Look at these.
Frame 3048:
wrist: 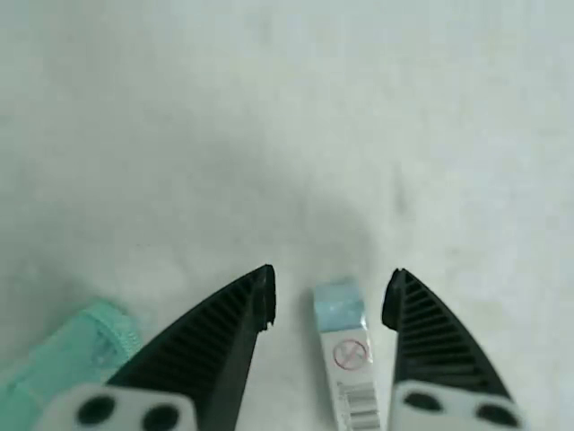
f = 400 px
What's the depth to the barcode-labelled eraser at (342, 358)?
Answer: 6.4 inches from the camera.
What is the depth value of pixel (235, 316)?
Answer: The depth is 4.3 inches.
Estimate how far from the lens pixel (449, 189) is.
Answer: It's roughly 6.1 inches from the lens.
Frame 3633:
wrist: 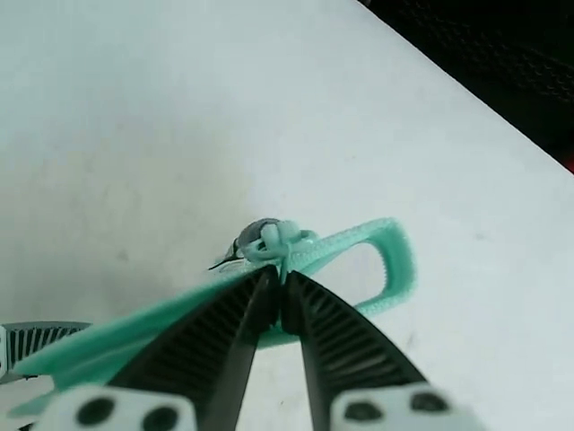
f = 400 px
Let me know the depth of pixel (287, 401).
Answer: The depth is 12.2 inches.
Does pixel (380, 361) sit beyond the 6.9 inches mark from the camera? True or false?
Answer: false
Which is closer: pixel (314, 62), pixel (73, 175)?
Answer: Going with pixel (73, 175).
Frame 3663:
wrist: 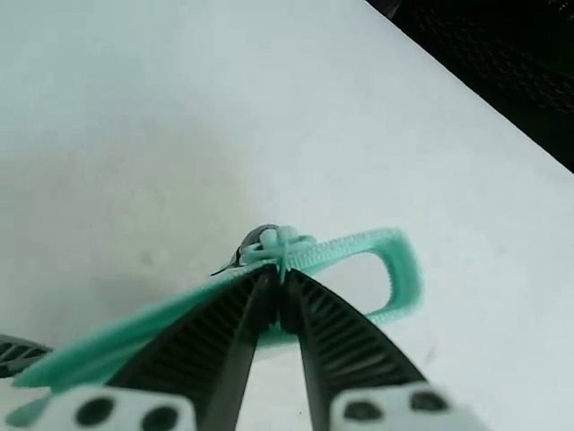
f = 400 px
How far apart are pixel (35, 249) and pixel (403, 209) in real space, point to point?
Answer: Somewhere around 10.4 inches.
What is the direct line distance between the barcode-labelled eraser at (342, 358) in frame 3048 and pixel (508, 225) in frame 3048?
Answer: Best guess: 3.3 inches.
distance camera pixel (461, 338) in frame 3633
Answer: Estimated at 13.4 inches.
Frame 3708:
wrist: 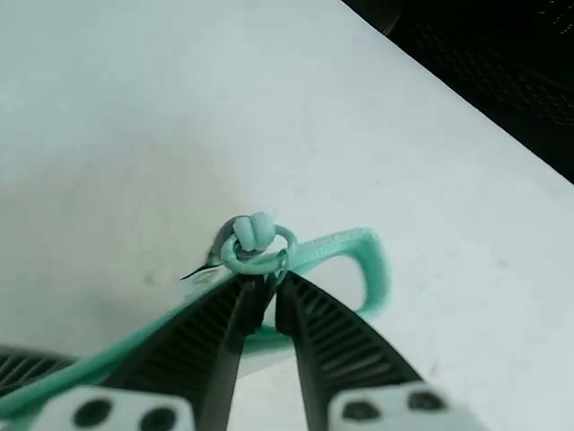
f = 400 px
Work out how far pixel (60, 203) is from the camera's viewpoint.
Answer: Estimated at 11.1 inches.
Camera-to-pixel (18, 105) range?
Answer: It's about 11.2 inches away.
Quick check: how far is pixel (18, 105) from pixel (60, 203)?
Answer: Close to 3.0 inches.
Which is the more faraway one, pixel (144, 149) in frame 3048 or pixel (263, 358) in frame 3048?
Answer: The farther one is pixel (263, 358) in frame 3048.
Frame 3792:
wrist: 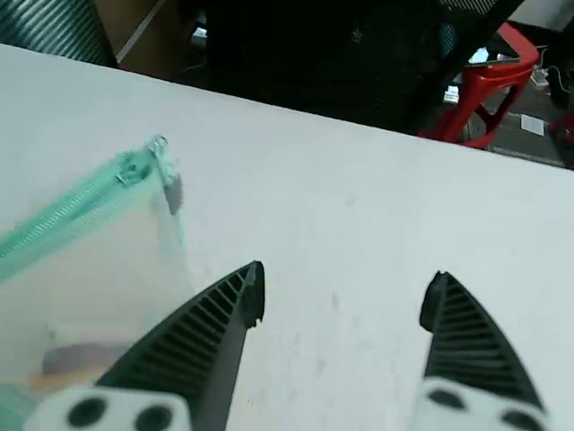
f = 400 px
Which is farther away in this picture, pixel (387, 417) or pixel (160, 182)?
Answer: My answer is pixel (160, 182).
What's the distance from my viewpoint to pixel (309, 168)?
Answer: That's 18.3 inches.
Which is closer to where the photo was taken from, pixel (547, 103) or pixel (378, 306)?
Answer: Pixel (378, 306) sits closer.
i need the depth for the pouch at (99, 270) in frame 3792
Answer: That's 14.9 inches.
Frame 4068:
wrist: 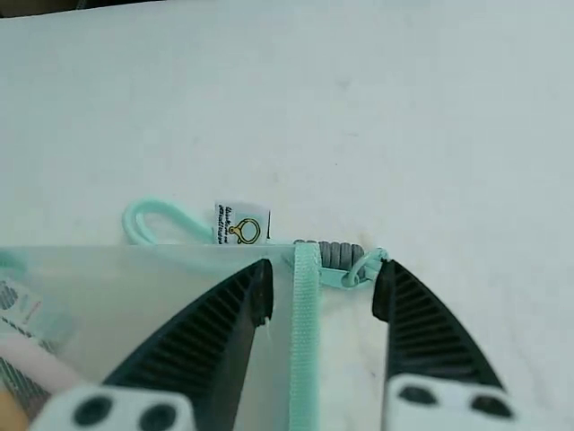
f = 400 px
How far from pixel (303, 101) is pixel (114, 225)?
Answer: Just about 5.5 inches.
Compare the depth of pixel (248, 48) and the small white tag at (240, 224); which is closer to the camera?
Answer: That's the small white tag at (240, 224).
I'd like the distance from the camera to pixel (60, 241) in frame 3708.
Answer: About 10.9 inches from the camera.
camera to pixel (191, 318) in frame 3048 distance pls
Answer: Somewhere near 4.1 inches.
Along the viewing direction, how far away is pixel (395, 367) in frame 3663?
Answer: That's 3.5 inches.
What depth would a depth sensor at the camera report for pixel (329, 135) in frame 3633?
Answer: Pixel (329, 135) in frame 3633 sits about 13.8 inches away.
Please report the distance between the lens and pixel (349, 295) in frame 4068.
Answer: Somewhere near 7.8 inches.
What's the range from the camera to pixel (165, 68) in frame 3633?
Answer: 13.0 inches or so.
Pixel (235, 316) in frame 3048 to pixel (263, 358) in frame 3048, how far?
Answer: roughly 2.9 inches
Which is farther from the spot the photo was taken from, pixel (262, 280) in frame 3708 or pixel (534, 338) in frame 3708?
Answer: My answer is pixel (534, 338) in frame 3708.
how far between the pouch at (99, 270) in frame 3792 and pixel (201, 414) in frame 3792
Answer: roughly 13.4 inches
